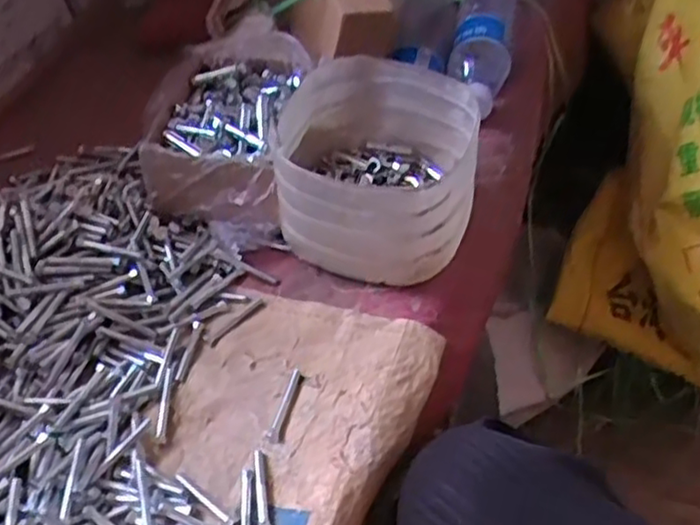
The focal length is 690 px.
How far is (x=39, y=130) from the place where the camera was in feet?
2.444

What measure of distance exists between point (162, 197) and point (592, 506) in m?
0.413

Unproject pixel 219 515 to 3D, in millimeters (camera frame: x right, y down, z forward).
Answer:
(-86, 167, 457)

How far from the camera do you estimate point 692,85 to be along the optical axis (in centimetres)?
84.7

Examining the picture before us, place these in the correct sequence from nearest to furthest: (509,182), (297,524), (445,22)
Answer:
(297,524)
(509,182)
(445,22)

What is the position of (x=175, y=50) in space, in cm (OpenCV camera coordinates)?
(-19.8, -24.0, 78.7)

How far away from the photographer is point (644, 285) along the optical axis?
883 mm

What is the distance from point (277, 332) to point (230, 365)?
0.147ft

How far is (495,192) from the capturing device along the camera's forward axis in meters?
0.652

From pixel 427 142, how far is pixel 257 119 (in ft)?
0.497

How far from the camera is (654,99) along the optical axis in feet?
2.815

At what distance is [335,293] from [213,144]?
169mm

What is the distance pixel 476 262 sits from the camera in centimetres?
60.2

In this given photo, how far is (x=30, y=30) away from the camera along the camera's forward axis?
77.1cm

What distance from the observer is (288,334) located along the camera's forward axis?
54.8 cm

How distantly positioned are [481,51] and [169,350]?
16.46 inches

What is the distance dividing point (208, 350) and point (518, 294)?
56.3 centimetres

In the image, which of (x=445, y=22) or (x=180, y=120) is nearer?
(x=180, y=120)

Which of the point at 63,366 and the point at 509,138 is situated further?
the point at 509,138

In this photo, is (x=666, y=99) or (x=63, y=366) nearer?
(x=63, y=366)

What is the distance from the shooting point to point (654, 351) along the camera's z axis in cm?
87.3

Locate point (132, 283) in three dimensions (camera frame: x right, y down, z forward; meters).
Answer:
(-0.180, 0.017, 0.576)

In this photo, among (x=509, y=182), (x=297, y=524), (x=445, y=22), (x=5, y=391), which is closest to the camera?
(x=297, y=524)
